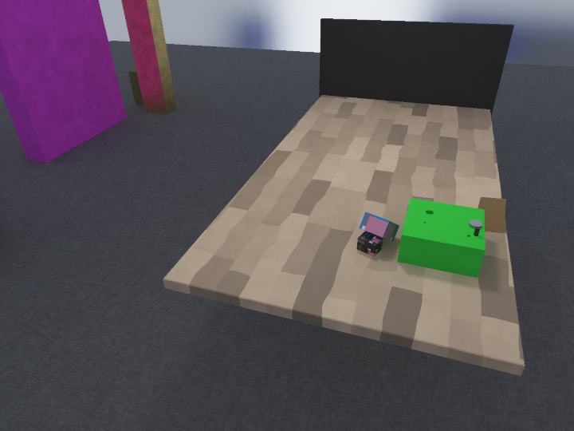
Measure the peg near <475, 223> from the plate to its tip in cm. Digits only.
0.7
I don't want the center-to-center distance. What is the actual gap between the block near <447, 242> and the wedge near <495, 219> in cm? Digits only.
2.1
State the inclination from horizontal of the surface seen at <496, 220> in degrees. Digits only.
53
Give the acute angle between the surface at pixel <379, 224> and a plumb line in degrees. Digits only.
38
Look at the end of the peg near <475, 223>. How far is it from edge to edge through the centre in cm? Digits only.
2.7
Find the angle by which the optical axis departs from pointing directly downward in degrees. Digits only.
56
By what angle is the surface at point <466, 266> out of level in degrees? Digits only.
90
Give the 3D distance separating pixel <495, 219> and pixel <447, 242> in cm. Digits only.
23.8
